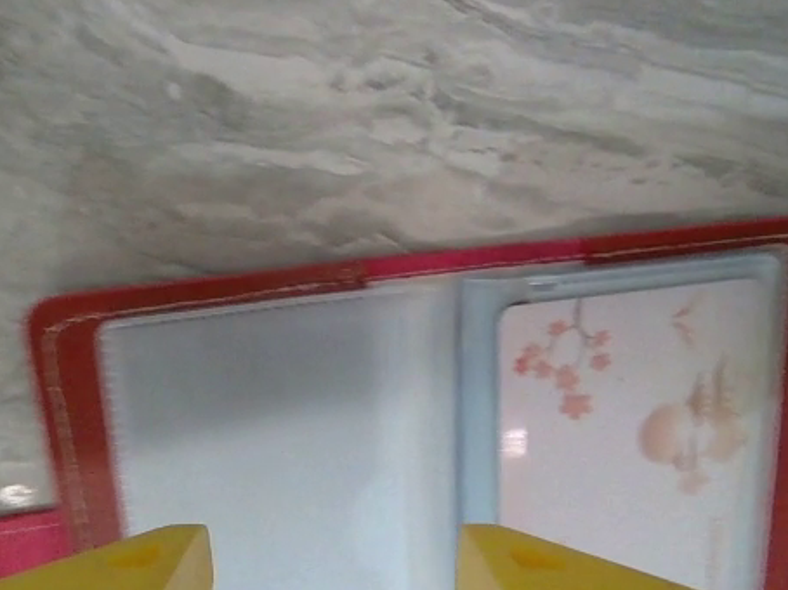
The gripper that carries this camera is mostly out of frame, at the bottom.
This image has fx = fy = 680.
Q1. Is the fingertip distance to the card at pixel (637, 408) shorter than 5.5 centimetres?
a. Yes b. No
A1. b. No

